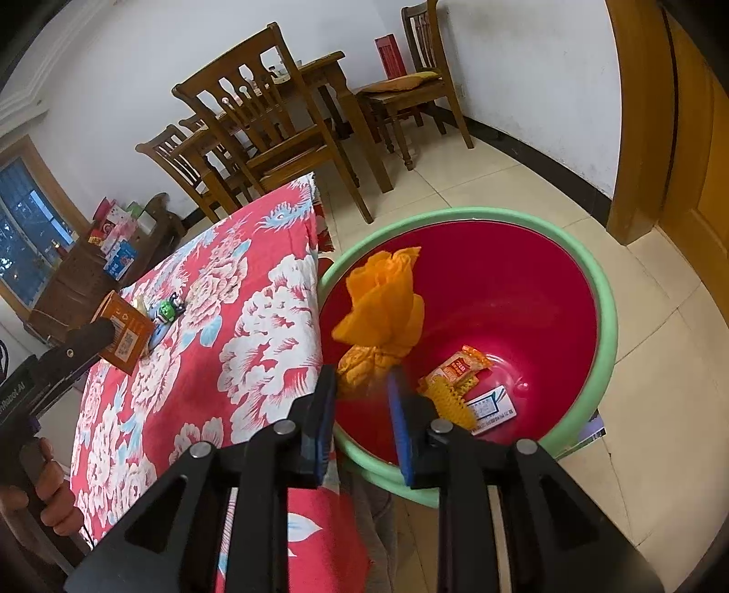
The z-distance from the camera to point x=140, y=316 is 6.0 inches.
From the viewpoint of this photo, point x=541, y=156 is 36.7 inches away.
Of point x=403, y=456 and point x=430, y=85, the one with the larger depth is point x=430, y=85.
Point x=301, y=272 is at a depth of 9.9 inches.
In this image, the depth of point x=187, y=291 is roughly 13.1 inches.
Going straight from point x=187, y=291 to point x=301, y=272 covers 8.0 inches.
The distance from point x=430, y=85 to point x=514, y=408 is 57.3 inches.
